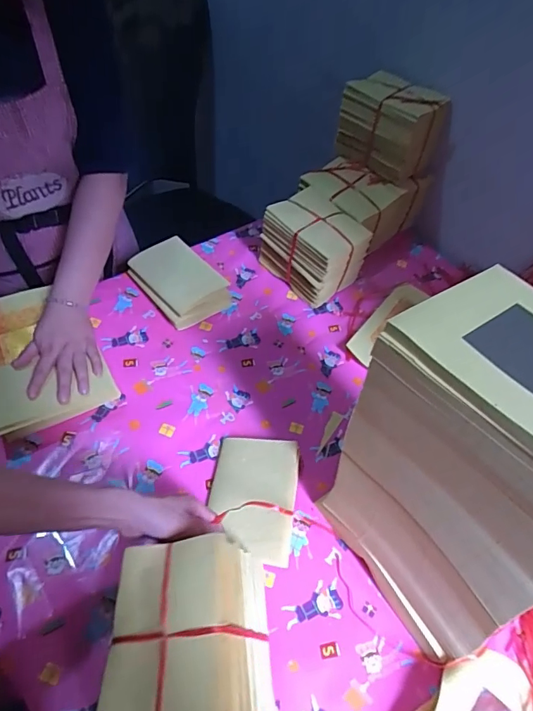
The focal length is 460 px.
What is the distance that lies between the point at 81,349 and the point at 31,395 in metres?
0.092

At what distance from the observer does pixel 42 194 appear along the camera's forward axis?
720 millimetres

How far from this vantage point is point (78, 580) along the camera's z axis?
0.564m

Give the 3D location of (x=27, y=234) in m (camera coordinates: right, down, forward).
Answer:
(-0.390, -0.198, 0.755)

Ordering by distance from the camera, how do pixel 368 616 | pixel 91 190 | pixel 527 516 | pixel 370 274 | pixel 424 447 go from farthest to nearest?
pixel 370 274 > pixel 91 190 > pixel 368 616 > pixel 424 447 > pixel 527 516

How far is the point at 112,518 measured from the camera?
0.472 meters

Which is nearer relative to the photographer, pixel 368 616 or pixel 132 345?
pixel 368 616

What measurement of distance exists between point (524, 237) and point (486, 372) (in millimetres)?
775

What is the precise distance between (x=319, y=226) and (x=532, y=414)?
55.2 centimetres

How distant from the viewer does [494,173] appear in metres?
0.912

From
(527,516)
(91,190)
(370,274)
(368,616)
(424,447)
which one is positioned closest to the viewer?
(527,516)

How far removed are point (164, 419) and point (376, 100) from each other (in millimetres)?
646

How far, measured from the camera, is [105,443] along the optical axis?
671 millimetres

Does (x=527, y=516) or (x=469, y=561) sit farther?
(x=469, y=561)

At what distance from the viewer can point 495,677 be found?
51.5 centimetres

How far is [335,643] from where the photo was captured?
556 mm

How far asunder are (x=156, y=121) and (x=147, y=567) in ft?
4.163

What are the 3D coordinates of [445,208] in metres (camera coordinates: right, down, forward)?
(0.380, -0.312, 0.984)

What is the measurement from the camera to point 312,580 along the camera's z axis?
597mm

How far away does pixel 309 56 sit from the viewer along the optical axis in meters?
1.184

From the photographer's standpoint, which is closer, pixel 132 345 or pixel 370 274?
pixel 132 345

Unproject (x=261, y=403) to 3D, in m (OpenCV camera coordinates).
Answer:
(-0.009, 0.076, 0.740)

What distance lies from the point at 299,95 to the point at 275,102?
0.072 metres
